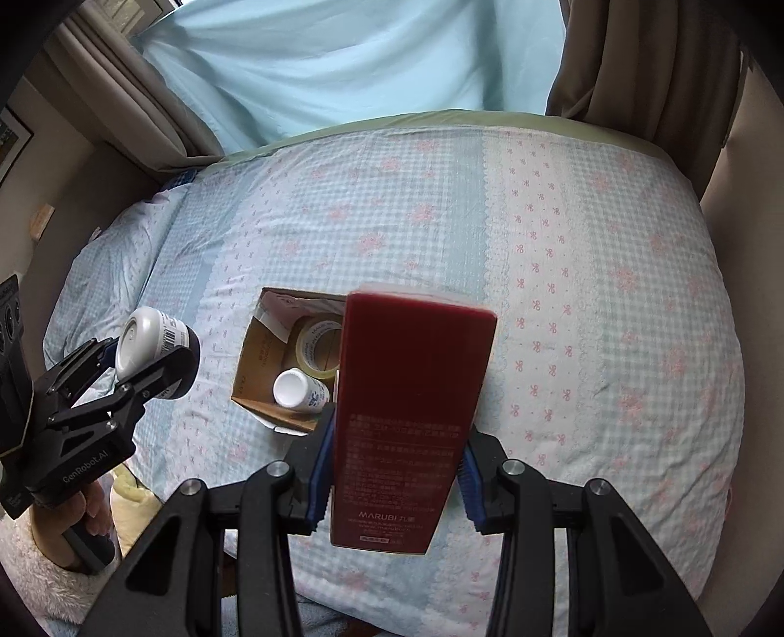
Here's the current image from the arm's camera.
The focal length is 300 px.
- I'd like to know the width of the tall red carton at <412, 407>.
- approx. 3.8 centimeters
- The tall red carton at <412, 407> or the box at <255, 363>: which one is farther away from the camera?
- the box
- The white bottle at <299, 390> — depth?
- approx. 34.4 centimeters
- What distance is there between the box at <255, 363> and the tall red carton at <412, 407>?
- approx. 39.6 centimeters
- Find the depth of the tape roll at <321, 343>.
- approx. 47.2 centimeters
